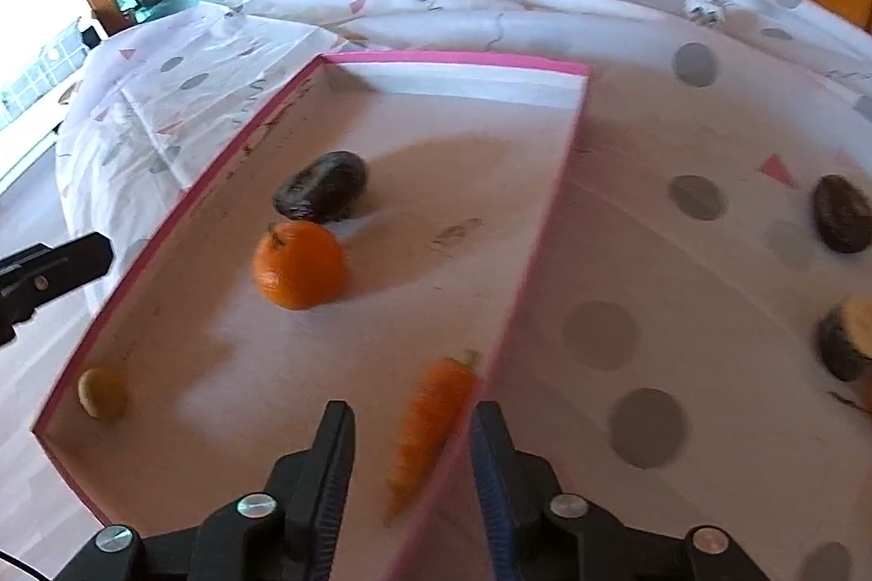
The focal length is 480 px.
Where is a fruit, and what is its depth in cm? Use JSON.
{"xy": [297, 265], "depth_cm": 18.7}
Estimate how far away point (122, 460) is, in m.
0.187
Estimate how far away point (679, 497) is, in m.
0.136
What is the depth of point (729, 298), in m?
0.171
